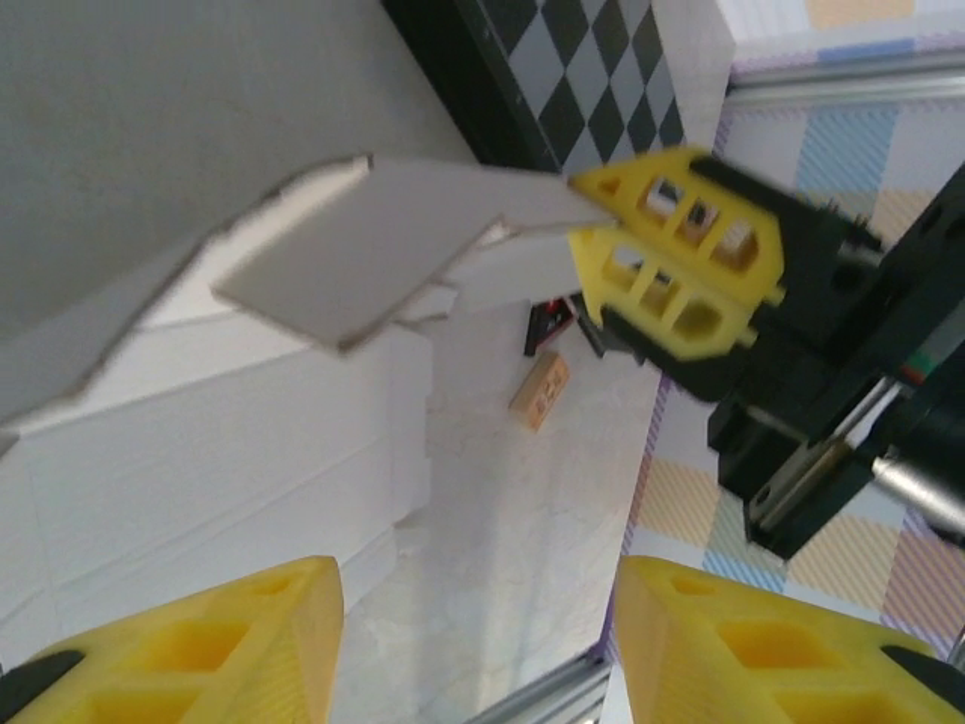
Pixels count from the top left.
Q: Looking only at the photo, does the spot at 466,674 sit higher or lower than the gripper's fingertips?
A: In the photo, the spot at 466,674 appears lower than the gripper's fingertips.
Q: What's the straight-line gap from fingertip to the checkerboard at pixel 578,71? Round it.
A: It's 14 in.
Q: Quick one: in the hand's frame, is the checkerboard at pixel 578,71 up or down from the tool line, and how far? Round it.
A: It's 3 in up in the gripper's frame.
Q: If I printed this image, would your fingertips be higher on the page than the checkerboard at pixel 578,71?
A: No.
